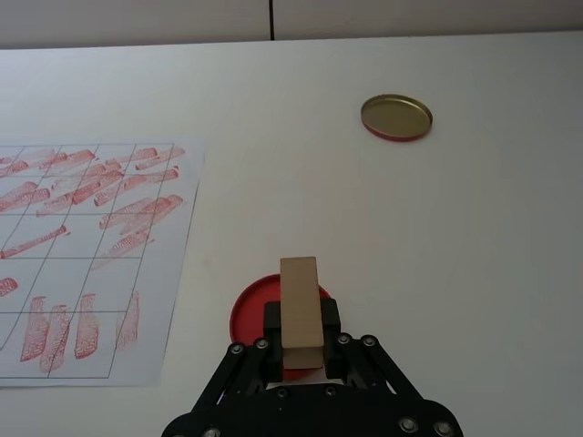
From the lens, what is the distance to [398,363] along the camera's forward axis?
20.9cm

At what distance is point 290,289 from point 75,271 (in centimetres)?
16.6

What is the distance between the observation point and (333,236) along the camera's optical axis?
265mm

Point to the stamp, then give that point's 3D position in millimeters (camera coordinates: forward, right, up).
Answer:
(300, 295), at (164, 5, -35)

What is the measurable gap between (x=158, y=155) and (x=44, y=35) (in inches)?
9.67

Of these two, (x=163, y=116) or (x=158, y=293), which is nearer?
(x=158, y=293)

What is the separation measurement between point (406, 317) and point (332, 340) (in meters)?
0.10

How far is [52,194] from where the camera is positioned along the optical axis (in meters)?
0.28

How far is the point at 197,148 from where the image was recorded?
0.32 m

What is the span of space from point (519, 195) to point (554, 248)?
52 mm

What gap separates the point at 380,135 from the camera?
0.32 meters

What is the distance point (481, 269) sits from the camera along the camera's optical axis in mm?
249

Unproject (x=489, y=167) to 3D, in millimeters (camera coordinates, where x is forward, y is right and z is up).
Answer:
(309, 173, 44)

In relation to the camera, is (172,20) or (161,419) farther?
(172,20)

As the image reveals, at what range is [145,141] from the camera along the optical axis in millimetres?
319

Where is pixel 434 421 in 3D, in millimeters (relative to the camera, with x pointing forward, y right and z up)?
(97, 39, -56)

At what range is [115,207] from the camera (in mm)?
277

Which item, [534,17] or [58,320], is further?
[534,17]
